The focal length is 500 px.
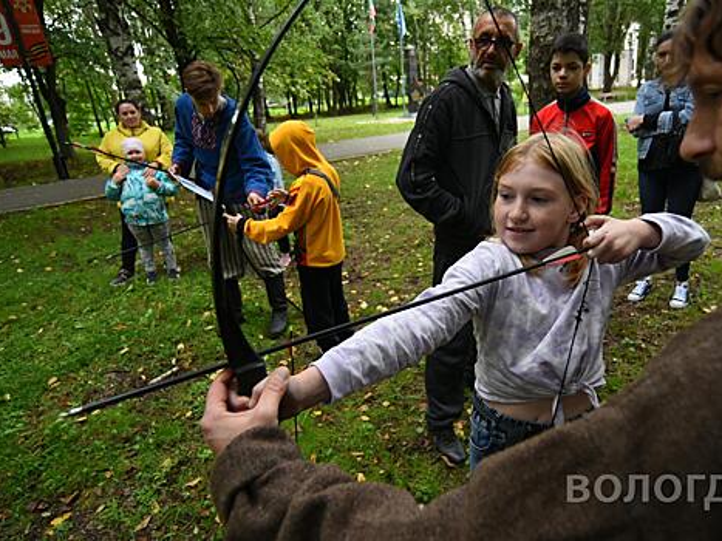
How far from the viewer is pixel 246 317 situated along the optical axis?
5122mm

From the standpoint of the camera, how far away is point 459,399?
3.05 m

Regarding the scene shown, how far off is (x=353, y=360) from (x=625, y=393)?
29.1 inches

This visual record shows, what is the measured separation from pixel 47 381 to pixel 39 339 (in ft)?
3.20

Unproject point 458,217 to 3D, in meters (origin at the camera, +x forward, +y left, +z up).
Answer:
(2.83, -0.56, 0.31)

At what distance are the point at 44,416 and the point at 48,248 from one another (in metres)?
5.35

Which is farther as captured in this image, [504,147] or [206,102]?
[206,102]

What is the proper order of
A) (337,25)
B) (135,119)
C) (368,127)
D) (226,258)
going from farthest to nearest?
(337,25) > (368,127) > (135,119) > (226,258)

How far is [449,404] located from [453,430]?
232mm

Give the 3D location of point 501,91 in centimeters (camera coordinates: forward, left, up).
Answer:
(311, -90, 113)

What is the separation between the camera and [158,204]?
5.64m

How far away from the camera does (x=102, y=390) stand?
423 cm

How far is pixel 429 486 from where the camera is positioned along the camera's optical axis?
2.87 meters

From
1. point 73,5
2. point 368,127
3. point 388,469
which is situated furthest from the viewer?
point 368,127

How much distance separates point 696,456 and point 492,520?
9.0 inches

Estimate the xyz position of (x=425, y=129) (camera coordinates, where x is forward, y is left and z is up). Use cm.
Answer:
(278, -37, 79)

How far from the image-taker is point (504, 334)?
1642mm

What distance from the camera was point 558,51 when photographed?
3.44 metres

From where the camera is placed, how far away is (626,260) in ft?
5.59

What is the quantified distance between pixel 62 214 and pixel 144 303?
20.0 ft

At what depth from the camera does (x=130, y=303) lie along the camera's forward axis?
5.76m

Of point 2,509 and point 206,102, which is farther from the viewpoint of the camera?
point 206,102

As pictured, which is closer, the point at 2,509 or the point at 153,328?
the point at 2,509
